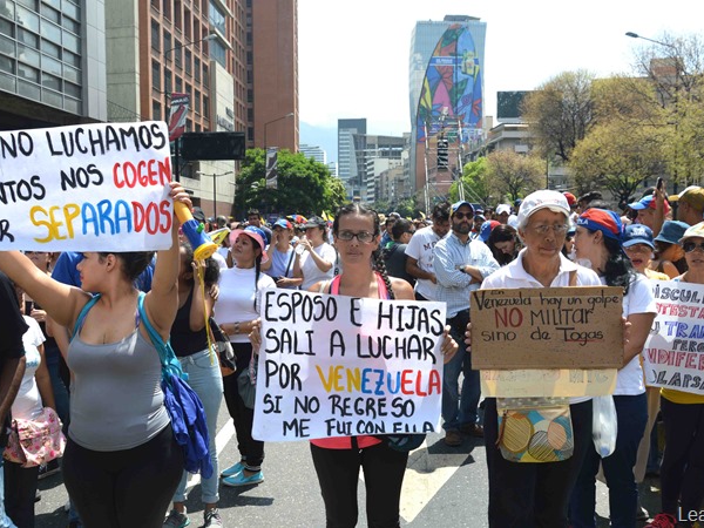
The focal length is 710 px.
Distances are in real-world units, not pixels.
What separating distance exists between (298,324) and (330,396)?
1.28 ft

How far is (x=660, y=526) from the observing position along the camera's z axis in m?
4.37

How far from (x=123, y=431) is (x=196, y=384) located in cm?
178

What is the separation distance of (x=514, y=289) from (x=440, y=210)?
467 centimetres

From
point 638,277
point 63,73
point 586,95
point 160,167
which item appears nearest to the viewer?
point 160,167

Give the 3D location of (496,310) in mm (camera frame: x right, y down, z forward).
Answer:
(696, 223, 3402)

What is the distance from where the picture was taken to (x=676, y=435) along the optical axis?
444 cm

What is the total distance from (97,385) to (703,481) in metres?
3.58

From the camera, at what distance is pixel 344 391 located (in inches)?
139

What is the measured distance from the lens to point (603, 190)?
67717 millimetres

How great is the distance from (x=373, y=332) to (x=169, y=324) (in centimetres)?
99

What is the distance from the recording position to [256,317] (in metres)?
5.83

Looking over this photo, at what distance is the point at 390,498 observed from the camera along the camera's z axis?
136 inches

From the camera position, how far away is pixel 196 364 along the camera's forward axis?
16.2ft

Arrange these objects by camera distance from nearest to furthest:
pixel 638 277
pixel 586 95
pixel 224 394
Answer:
pixel 638 277 → pixel 224 394 → pixel 586 95

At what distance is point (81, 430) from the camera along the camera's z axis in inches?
126

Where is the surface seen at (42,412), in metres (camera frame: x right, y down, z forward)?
(-1.95, 0.94, 4.48)

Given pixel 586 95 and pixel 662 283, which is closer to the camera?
pixel 662 283

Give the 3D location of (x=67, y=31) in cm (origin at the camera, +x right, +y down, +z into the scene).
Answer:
(-1267, -1037, 3166)

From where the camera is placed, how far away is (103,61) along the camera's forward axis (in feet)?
115

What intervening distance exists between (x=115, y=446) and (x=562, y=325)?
7.01 feet

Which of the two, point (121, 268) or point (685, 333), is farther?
point (685, 333)
